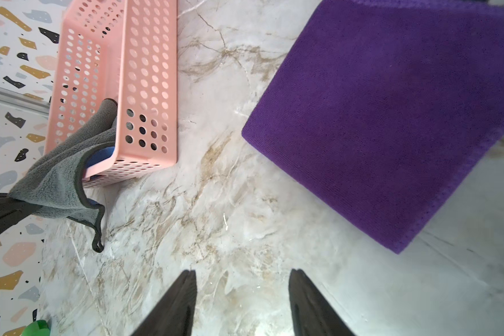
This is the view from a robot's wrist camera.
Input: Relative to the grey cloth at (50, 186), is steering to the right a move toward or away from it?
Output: away from
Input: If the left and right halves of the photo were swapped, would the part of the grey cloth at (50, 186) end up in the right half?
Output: yes
